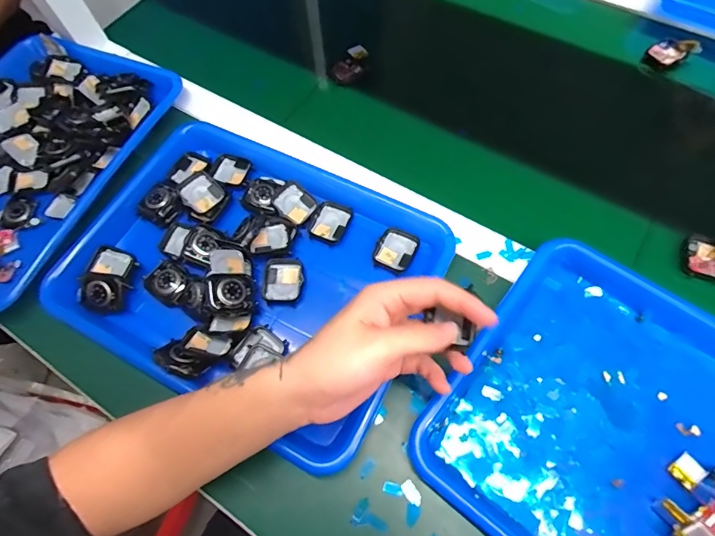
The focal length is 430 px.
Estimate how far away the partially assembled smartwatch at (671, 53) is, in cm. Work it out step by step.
Endpoints: (642, 62), (701, 45)
True span ≈ 7.5 cm
Apparent span = √((701 − 642)² + (62 − 45)²) = 61 px
Distance from the camera = focal length × true span ÷ apparent span = 430 × 7.5 ÷ 61 = 52.9 cm
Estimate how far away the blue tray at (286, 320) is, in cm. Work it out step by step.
Endpoints: (101, 213), (388, 388)
True span ≈ 33.3 cm
Apparent span = √((388 − 101)² + (388 − 213)²) = 336 px
Distance from the camera = focal length × true span ÷ apparent span = 430 × 33.3 ÷ 336 = 42.6 cm
